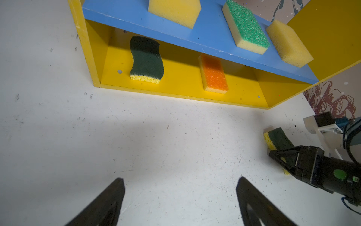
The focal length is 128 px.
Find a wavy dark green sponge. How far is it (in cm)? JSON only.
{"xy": [146, 58], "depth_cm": 28.7}
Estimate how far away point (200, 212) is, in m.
0.226
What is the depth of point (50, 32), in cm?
27.0
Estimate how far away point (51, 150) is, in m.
0.191
